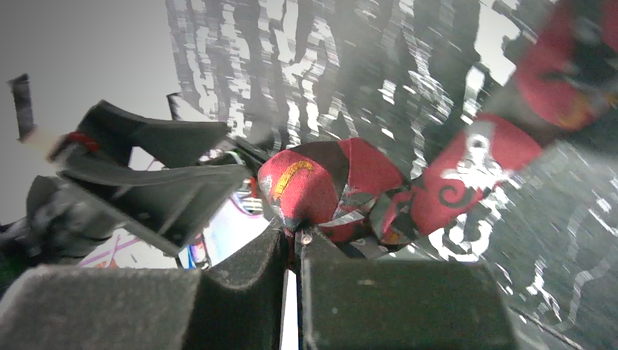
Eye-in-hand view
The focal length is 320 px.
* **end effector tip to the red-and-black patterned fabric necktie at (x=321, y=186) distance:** 2.4 cm
